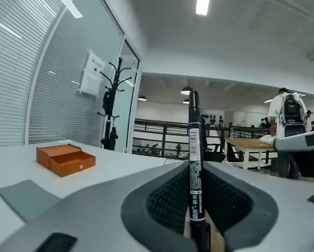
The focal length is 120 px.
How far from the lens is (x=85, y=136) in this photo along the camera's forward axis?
1.534m

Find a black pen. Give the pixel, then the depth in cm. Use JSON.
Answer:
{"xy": [195, 161], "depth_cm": 10.2}

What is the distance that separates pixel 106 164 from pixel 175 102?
3.726 m

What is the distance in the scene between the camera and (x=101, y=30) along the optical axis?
1306 mm

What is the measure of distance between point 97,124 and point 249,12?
11.474 ft

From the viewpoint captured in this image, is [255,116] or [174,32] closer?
[174,32]

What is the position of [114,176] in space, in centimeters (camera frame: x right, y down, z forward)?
(-23.0, 27.0, 68.8)

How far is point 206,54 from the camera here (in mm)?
2434

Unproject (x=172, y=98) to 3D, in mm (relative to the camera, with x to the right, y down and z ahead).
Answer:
(525, -945, 4300)

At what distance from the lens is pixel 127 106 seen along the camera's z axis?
104.22 inches

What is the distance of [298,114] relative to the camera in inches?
35.81

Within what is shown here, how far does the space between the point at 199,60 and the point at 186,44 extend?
1.753 ft

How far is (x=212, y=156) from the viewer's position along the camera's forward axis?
2051 mm

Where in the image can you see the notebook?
(27, 195)

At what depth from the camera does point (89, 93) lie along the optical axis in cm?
146.3

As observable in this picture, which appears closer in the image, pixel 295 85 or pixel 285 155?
pixel 285 155

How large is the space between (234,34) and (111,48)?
2.904 m

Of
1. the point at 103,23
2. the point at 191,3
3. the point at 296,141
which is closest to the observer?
the point at 296,141

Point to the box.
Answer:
(64, 159)

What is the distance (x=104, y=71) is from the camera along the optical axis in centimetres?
162.9
